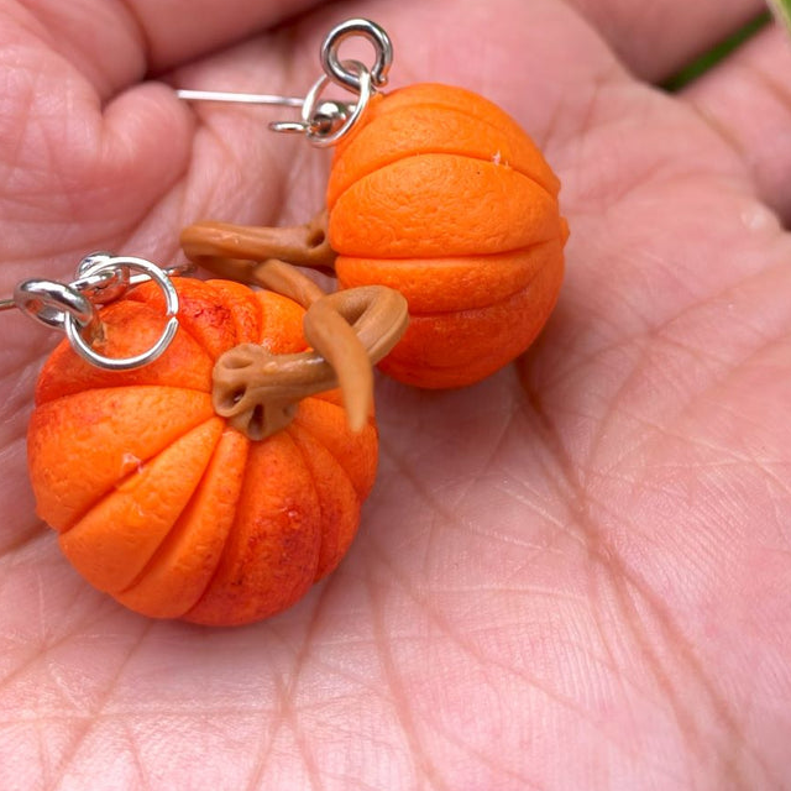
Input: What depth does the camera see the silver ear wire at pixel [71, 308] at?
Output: 13.1 centimeters
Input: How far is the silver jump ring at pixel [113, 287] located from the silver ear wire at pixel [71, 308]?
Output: 0.5 centimeters
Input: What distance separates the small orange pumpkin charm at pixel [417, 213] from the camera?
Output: 13.3 centimeters
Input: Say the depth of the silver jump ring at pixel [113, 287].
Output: 13.6 centimeters
